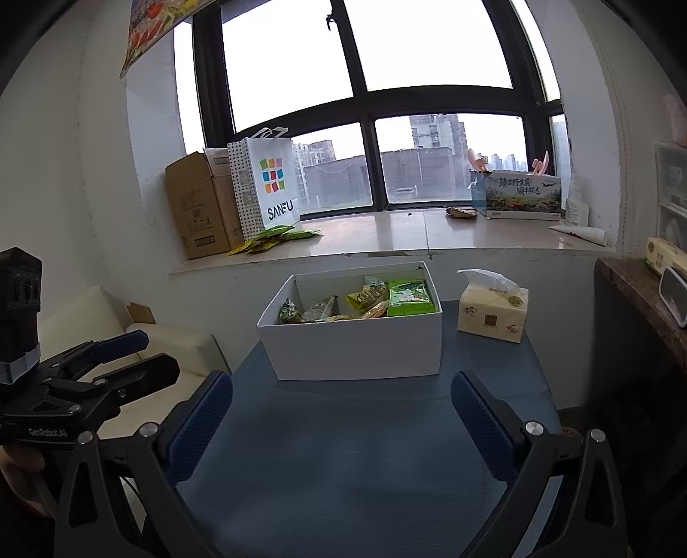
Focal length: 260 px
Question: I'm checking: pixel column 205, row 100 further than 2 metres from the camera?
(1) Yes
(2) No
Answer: (2) No

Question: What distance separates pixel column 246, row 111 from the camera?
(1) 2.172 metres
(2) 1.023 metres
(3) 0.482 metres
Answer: (2) 1.023 metres

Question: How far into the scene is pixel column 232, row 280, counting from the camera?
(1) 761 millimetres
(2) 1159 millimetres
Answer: (1) 761 millimetres

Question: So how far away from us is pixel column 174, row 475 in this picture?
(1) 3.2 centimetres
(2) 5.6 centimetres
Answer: (2) 5.6 centimetres

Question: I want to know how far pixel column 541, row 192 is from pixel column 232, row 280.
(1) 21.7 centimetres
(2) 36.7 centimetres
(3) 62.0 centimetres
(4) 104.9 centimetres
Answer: (4) 104.9 centimetres

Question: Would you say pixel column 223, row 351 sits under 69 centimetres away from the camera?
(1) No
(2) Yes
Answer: (1) No

